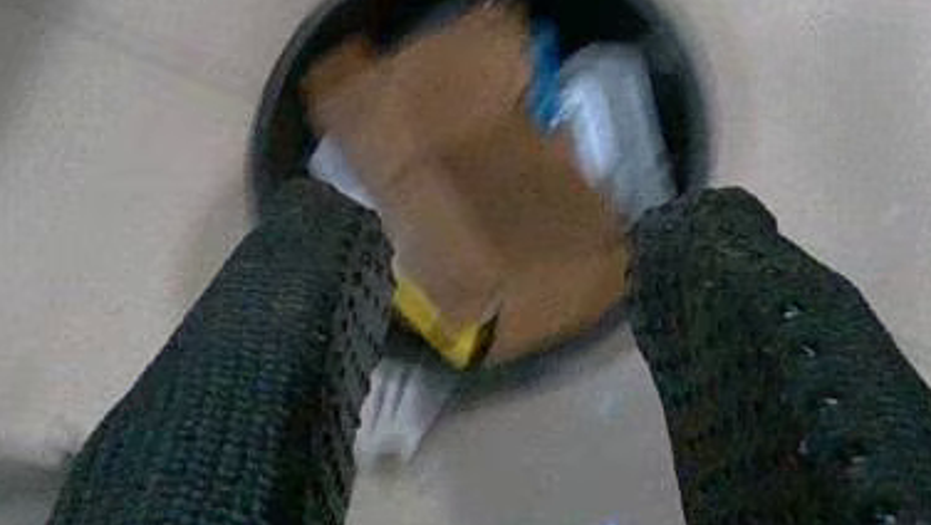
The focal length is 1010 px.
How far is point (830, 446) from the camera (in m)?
0.062
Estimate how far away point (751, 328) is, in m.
0.073
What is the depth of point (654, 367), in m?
0.098
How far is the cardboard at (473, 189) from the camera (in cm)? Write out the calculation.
Real size: about 18.6 cm
Endpoints: (406, 42), (545, 343)
Size in pixels = sqrt((545 - 406)^2 + (343 - 42)^2) = 332 px
Distance = focal length * real size / size in pixels = 1010 * 18.6 / 332 = 56.6 cm
